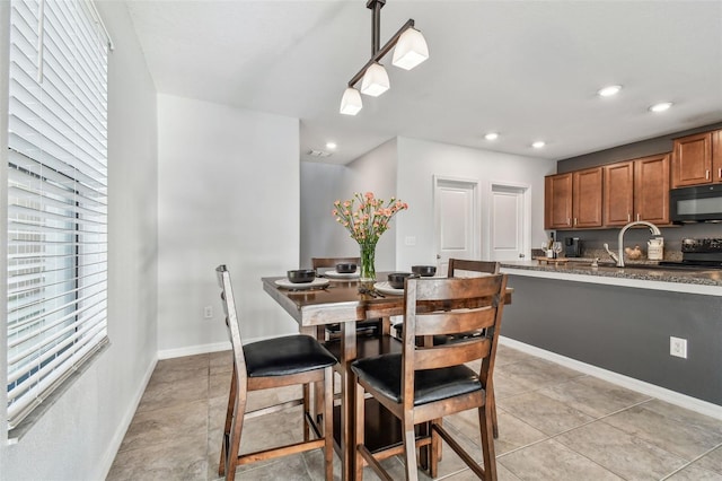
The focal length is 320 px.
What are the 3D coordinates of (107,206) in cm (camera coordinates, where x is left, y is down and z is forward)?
(124, -17, 158)

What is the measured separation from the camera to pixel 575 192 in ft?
15.7

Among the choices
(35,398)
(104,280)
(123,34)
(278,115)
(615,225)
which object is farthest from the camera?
(615,225)

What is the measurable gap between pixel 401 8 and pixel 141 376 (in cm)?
293

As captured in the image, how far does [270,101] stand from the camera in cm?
311

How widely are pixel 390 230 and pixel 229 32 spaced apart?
2.74m

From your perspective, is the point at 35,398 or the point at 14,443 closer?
the point at 14,443

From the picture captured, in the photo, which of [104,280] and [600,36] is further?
[600,36]

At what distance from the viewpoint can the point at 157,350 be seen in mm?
2939

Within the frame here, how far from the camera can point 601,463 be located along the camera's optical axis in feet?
5.36

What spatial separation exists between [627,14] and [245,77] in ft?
8.62

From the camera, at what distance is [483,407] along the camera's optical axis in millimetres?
1255

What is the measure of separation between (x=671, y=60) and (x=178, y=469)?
404 centimetres

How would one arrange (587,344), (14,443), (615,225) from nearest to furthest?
(14,443)
(587,344)
(615,225)

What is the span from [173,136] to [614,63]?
3710mm

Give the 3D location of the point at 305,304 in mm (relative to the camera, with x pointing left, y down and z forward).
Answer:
(211, 241, 1227)

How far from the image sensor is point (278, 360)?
53.7 inches

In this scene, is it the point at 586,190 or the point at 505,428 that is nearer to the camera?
the point at 505,428

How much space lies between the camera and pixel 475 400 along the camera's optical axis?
4.04 ft

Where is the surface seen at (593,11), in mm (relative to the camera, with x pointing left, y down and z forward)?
(-1353, -1327, 1881)

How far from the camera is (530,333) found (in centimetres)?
327

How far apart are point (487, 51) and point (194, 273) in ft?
10.2

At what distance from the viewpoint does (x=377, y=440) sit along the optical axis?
1584 mm
